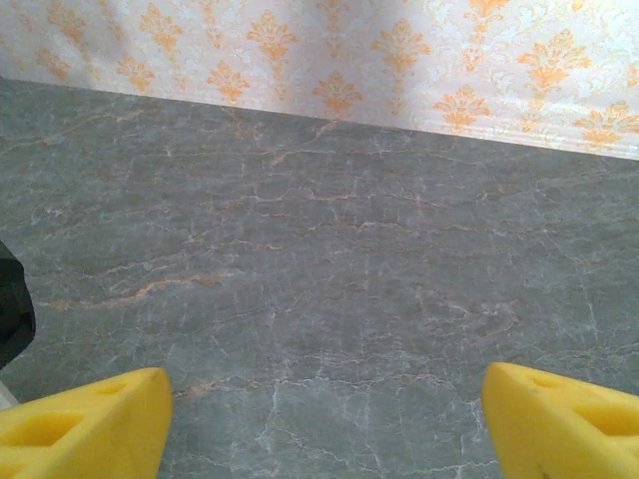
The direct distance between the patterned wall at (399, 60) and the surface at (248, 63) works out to 7 inches.
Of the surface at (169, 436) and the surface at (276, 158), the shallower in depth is the surface at (169, 436).
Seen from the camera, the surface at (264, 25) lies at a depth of 17 inches.
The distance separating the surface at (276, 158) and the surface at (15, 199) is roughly 12 inches.
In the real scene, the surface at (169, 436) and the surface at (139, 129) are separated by 15 inches, point to point.
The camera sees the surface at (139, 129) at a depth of 20 inches.
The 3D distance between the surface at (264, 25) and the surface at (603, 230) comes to 16 inches.
